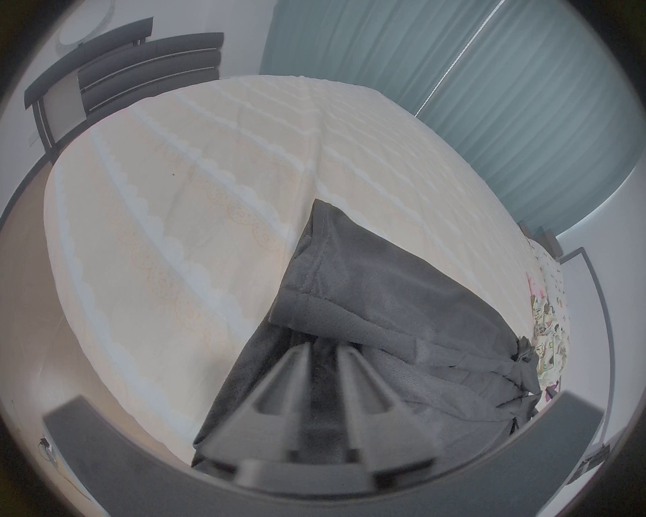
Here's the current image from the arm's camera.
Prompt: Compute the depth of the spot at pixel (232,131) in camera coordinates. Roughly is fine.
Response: ~18 cm

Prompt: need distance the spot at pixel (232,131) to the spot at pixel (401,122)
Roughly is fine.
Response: ~65 cm

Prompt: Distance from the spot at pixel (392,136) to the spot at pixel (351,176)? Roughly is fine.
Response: ~29 cm

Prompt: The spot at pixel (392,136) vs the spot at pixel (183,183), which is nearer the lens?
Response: The spot at pixel (183,183)

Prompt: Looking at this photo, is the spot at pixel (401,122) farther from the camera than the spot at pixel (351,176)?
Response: Yes

